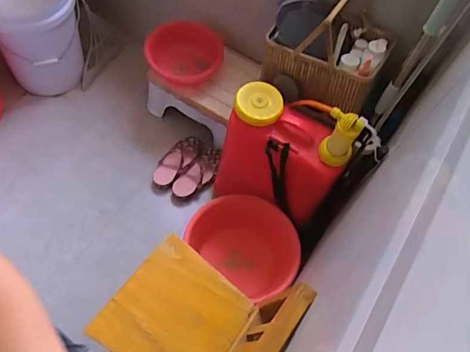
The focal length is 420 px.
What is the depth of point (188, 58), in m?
1.312
